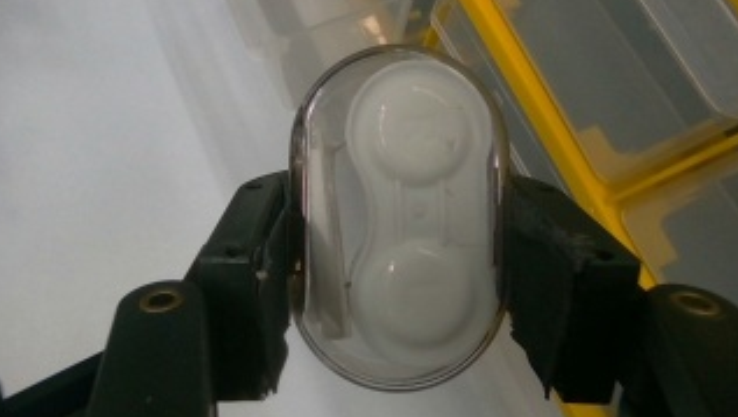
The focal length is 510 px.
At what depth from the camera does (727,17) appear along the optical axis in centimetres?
12.5

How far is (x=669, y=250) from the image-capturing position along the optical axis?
18.4 cm

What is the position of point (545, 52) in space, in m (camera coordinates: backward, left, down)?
(-0.205, -0.071, -0.063)

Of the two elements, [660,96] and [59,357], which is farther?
[59,357]

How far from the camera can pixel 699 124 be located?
0.505ft

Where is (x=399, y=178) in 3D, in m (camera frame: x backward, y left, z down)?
(-0.083, -0.005, -0.005)

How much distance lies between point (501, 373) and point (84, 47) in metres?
0.331

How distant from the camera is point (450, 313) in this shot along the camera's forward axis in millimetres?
83

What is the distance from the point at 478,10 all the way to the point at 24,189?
27.3 cm

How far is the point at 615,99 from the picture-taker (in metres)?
0.181

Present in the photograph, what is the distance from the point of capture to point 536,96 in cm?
21.2

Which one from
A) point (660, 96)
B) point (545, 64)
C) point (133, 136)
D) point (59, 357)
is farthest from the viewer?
point (133, 136)

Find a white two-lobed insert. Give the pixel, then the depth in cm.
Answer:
(394,217), 8.3 cm

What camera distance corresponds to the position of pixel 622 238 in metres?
0.196

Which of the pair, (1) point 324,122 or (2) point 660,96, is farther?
(2) point 660,96

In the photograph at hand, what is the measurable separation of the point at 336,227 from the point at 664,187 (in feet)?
0.456

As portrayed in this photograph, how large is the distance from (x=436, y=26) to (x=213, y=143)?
15.5 centimetres

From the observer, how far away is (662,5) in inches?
5.42
